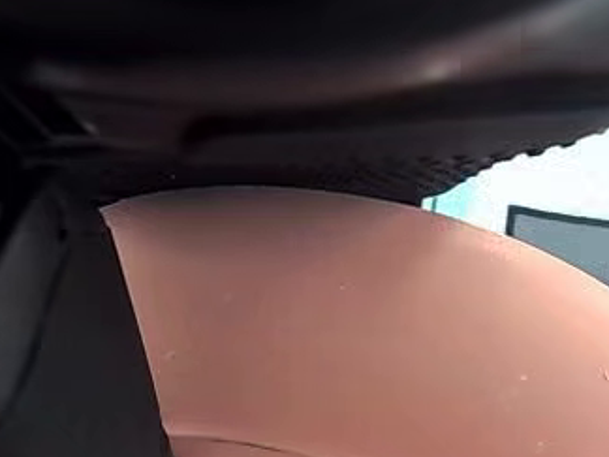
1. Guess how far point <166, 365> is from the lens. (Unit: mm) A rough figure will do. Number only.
87
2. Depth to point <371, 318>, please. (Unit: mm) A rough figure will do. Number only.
87
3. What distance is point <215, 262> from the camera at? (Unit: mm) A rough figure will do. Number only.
85
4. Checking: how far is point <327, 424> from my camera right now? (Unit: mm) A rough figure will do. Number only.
86
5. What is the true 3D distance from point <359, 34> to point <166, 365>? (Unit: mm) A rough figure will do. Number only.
59
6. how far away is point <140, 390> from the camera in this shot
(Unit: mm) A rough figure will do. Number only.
70
